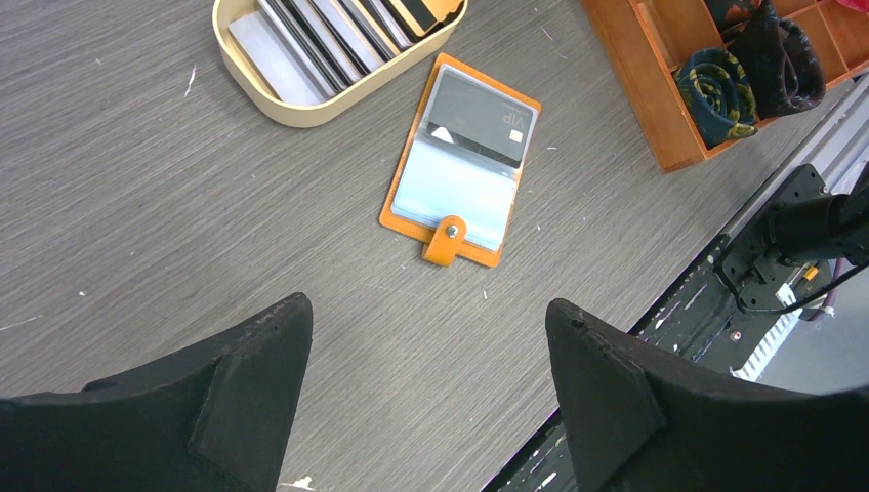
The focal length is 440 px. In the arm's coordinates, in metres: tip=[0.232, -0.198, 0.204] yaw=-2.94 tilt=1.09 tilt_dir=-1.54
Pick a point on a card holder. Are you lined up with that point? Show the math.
Card holder: at (411, 228)
Where the gripper would land if lowered straight down: (349, 318)
Error right in the picture ≈ 0.043 m
Error up in the picture ≈ 0.071 m
Picture right, in the arm's axes = (cos(yaw), sin(yaw)) = (cos(-2.94), sin(-2.94)) = (-0.980, -0.200)
Picture up, in the arm's axes = (-sin(yaw), cos(yaw)) = (0.200, -0.980)
Move = error right × picture right + error up × picture up = 0.043 × (-0.980, -0.200) + 0.071 × (0.200, -0.980) = (-0.028, -0.078) m
Target = tip + move = (0.232, -0.198) + (-0.028, -0.078) = (0.204, -0.276) m
Distance to move = √((-0.028)² + (-0.078)²) = 0.083 m
Lined up (within 0.02 m)? 0.083 ≥ 0.02, so no
